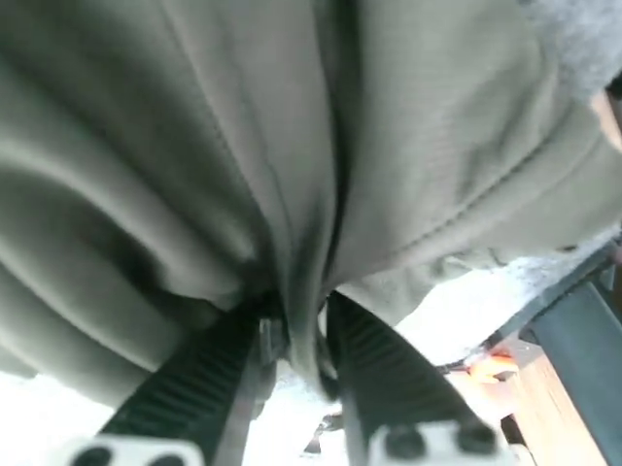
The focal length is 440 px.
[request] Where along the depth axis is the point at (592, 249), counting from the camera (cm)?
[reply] 14.5 centimetres
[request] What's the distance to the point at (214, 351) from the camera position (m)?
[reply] 0.104 metres
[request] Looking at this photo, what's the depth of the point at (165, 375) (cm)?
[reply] 9.5 centimetres
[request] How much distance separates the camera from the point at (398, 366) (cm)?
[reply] 9.8 centimetres
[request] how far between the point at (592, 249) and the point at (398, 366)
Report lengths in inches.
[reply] 3.6 inches
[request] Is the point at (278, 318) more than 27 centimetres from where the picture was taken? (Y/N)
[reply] N
